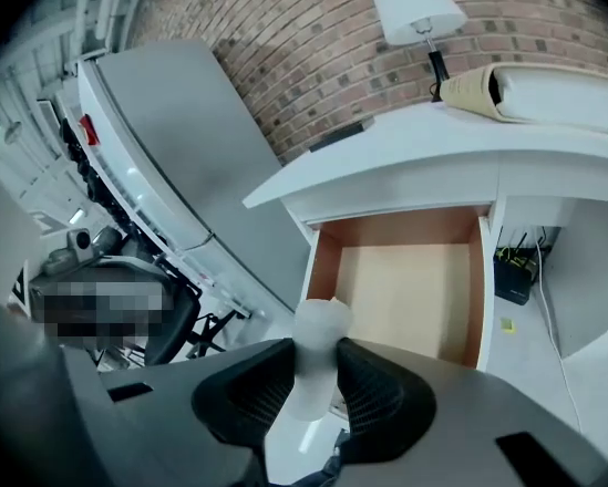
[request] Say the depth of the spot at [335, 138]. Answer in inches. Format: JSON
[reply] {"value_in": 11.0}
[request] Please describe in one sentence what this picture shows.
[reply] A wide-angle view from a gripper shows its black fingers holding a pale, roughly cylindrical object in front of an empty open drawer in a white piece of furniture, with a brick wall behind and a tall grey cabinet-like unit to the left.
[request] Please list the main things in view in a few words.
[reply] Gripper, pale cylindrical object, drawer, white furniture, lamp, brick wall, grey cabinet-like unit, office chair
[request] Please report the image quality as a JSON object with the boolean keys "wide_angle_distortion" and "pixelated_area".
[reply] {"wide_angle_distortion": true, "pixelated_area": true}
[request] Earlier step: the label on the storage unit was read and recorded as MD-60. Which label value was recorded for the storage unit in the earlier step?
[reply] MD-60
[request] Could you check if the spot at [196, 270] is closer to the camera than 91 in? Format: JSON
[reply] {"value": true}
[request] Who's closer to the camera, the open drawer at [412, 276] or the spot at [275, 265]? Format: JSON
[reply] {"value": "open drawer at [412, 276]"}
